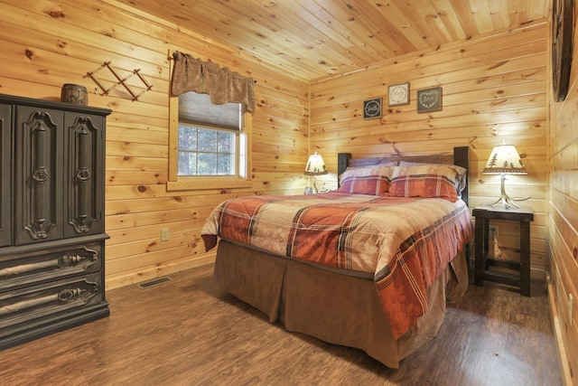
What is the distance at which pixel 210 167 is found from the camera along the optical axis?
3336 mm

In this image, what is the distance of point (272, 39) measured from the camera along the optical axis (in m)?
3.12

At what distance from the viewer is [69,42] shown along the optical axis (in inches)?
87.8

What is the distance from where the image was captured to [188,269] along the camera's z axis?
9.91ft

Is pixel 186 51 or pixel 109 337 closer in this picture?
pixel 109 337

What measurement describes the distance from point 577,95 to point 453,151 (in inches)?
81.4

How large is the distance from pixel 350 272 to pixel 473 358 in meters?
0.77

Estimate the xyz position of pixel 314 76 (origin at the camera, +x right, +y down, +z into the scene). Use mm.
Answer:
(356, -1610, 4168)

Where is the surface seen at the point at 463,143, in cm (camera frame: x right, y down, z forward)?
(178, -51, 308)

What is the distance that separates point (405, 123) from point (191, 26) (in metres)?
2.49

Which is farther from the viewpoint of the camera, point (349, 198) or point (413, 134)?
point (413, 134)

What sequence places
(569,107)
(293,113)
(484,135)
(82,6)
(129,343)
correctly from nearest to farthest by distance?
(569,107) → (129,343) → (82,6) → (484,135) → (293,113)

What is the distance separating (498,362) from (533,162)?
6.56 feet

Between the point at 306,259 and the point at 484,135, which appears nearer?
the point at 306,259

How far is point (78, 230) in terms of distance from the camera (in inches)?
74.5

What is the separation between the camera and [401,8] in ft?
8.24

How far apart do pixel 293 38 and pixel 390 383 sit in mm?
3023

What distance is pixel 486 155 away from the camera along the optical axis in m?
2.95

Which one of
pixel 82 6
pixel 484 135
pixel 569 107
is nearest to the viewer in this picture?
pixel 569 107

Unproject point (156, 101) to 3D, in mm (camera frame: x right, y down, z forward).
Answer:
(-1203, -829, 2742)

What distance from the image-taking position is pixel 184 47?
9.62 ft

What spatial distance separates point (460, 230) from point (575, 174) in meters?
1.40

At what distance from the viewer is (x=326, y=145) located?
166 inches
